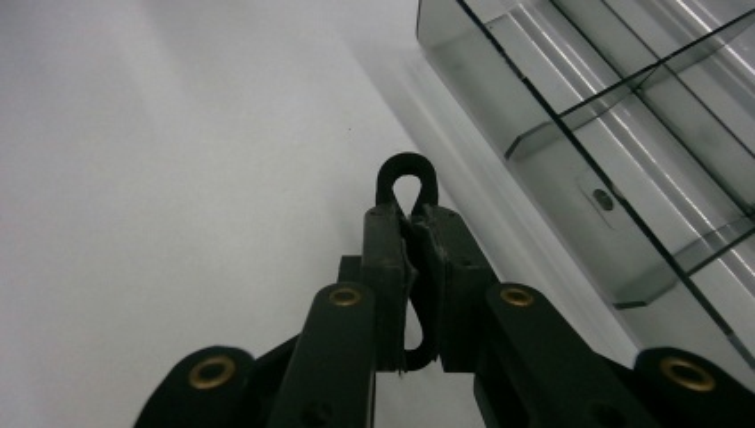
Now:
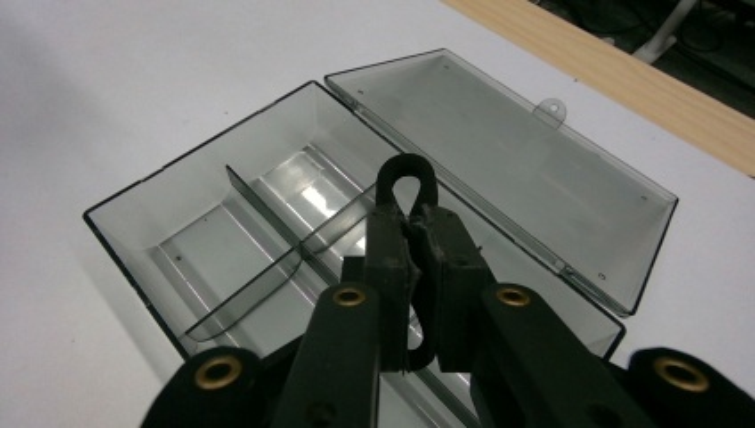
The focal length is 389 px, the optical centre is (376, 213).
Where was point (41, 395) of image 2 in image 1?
[324, 177]
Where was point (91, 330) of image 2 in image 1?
[369, 124]
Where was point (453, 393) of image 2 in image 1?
out of view
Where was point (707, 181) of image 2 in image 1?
out of view
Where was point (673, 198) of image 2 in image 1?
out of view
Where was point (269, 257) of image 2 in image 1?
[570, 86]
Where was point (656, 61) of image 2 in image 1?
out of view
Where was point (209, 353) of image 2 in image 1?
on the gripper
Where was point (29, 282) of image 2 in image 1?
[299, 59]
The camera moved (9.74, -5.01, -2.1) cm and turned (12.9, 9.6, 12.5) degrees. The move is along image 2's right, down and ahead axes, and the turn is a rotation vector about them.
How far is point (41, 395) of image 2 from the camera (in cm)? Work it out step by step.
In image 1: (324, 177)
Lens distortion: small
With the camera's turn undone = (324, 177) rotated by (-12.9, -9.6, -12.5) degrees = (258, 285)
Parallax in x = 258 - 41 = 217 px
Pixels from centre = 258 - 376 = -118 px
Depth = (focal length * move right - pixels from centre * move ahead) / parallax = (389 * 9.74 - (-118) * (-2.1)) / 217 = (3788.86 - 247.8) / 217 = 3541.06 / 217 = 16.3 cm
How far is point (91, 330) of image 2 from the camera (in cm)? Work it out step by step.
In image 1: (369, 124)
Lens distortion: small
With the camera's turn undone = (369, 124) rotated by (-12.9, -9.6, -12.5) degrees = (295, 222)
Parallax in x = 295 - 91 = 204 px
Pixels from centre = 295 - 376 = -81 px
Depth = (focal length * move right - pixels from centre * move ahead) / parallax = (389 * 9.74 - (-81) * (-2.1)) / 204 = (3788.86 - 170.1) / 204 = 3618.76 / 204 = 17.7 cm
